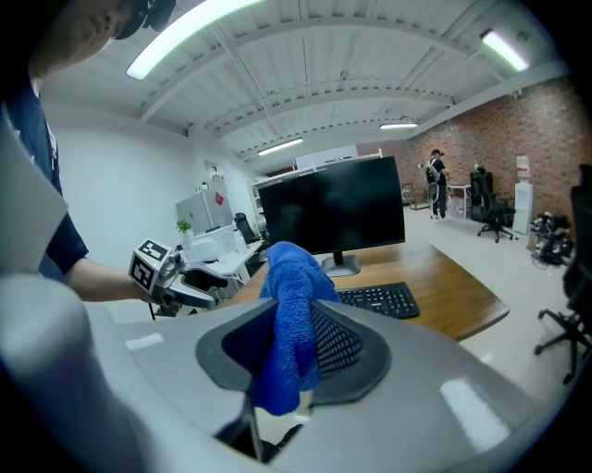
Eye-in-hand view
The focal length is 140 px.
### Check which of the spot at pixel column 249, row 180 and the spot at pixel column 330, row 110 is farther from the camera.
spot at pixel column 249, row 180

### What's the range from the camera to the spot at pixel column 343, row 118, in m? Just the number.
2.90

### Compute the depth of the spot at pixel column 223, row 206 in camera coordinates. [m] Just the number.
1.79

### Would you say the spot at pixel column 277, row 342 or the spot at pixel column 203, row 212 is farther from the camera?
spot at pixel column 203, row 212

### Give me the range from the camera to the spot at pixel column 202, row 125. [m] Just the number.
1.89

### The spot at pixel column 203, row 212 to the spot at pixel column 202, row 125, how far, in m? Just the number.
1.89

